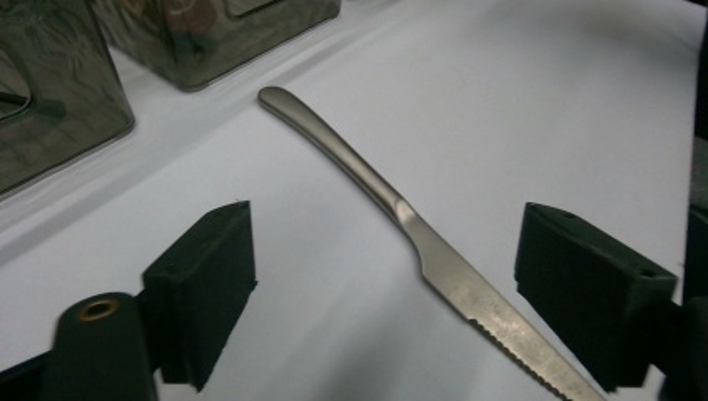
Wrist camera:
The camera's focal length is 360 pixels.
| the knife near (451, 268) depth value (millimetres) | 161 |
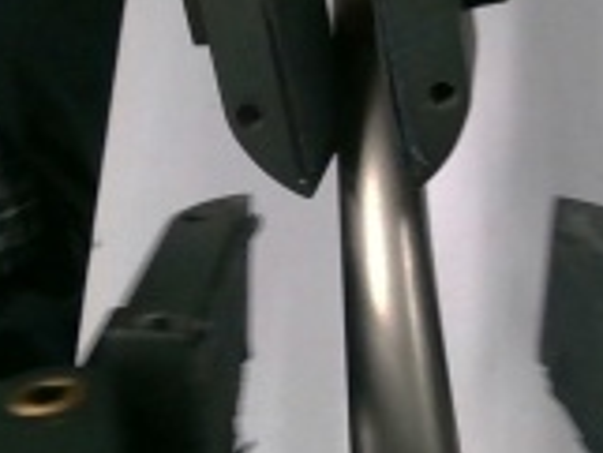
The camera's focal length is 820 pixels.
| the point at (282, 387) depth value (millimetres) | 174 |
